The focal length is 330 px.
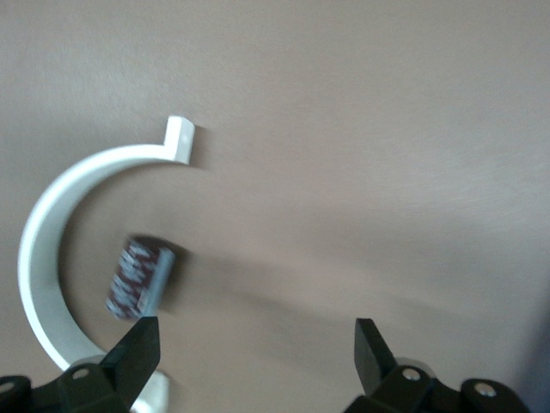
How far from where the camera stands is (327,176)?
21.2 cm

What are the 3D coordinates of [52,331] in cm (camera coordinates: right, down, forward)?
(-14.4, 7.8, 21.1)

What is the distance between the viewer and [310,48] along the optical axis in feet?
0.667

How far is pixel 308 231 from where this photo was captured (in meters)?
0.217

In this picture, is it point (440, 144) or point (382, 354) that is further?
point (440, 144)

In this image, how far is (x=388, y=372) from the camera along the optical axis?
0.111 m

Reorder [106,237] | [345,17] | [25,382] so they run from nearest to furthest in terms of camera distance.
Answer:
[25,382] < [345,17] < [106,237]

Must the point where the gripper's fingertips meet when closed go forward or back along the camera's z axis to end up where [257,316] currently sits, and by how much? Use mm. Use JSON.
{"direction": "forward", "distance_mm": 61}

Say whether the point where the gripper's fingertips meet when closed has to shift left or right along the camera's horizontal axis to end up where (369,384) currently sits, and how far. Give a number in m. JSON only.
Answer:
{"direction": "right", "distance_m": 0.045}

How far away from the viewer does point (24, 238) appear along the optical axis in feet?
0.649

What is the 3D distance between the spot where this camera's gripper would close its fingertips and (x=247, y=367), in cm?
8.1

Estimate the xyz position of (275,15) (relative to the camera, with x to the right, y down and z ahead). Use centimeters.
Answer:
(-0.1, -11.9, 20.2)

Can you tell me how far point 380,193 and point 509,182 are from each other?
8.2 centimetres

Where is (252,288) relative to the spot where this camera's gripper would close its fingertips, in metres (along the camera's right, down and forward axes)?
(-0.007, -0.010, 0.059)

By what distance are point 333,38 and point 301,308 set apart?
0.173 m

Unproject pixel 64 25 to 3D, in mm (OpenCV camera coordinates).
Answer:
(-133, -115, 206)

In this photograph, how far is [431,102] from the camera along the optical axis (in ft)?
0.673

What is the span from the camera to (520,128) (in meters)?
0.205

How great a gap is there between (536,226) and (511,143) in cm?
5.7

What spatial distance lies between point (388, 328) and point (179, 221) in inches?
6.19

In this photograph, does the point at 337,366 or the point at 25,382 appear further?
the point at 337,366

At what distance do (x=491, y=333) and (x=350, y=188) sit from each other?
0.138 metres

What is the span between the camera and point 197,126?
0.211 m

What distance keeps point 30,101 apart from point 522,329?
0.355m

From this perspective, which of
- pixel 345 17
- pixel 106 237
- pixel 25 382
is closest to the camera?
pixel 25 382

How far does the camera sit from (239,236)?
219 millimetres

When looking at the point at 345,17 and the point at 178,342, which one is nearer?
the point at 345,17
